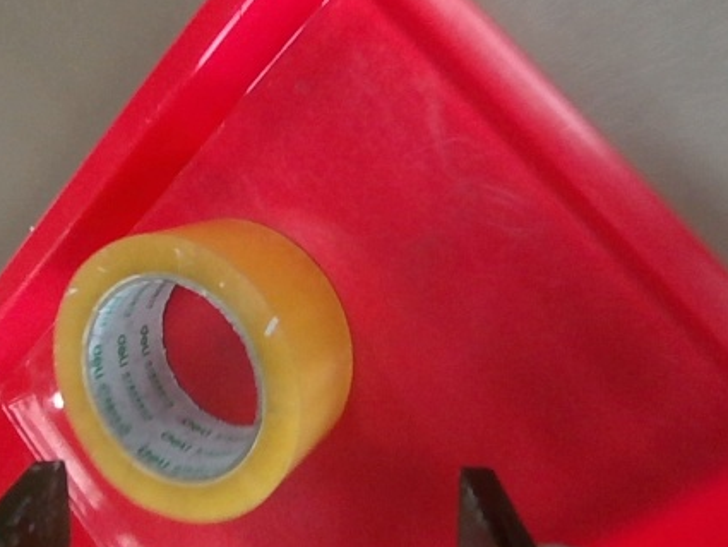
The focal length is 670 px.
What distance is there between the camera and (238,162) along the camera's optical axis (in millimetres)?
272

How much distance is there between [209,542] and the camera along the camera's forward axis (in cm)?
31.8

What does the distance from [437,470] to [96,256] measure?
15.7cm

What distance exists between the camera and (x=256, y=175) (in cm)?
27.1

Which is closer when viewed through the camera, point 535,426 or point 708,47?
point 708,47

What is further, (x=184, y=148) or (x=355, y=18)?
(x=184, y=148)

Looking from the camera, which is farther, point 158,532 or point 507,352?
point 158,532

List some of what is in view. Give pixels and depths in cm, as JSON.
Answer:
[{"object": "tape", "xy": [206, 366], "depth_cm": 29.9}]

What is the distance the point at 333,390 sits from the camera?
0.26 meters

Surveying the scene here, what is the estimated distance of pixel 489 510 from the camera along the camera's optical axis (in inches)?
5.15

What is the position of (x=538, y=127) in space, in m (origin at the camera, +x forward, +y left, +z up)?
(0.208, -0.054, 0.045)

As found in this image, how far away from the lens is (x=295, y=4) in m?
0.24

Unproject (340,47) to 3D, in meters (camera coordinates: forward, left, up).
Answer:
(0.247, 0.009, 0.086)

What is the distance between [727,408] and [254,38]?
0.21 meters

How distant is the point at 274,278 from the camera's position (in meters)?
0.24

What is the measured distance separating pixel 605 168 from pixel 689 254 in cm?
3.4

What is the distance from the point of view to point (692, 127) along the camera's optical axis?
0.709 feet

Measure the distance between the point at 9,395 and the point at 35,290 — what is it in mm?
85
